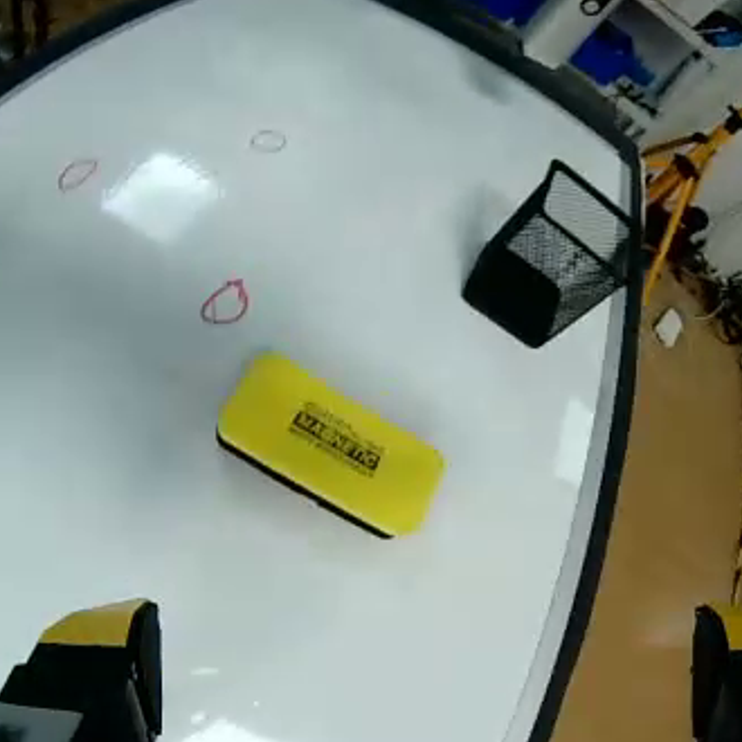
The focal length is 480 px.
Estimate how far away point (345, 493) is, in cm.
21.4
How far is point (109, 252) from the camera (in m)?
0.225
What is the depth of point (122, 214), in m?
0.236
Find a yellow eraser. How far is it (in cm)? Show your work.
Position in the image: (288, 423)
Endpoints: (235, 390), (428, 506)
Size in the image = √((428 - 235)² + (506 - 390)²) = 225 px
Physical size ≈ 10.8 cm
Distance = focal length × physical size / size in the image = 480 × 10.8 / 225 = 23.0 cm
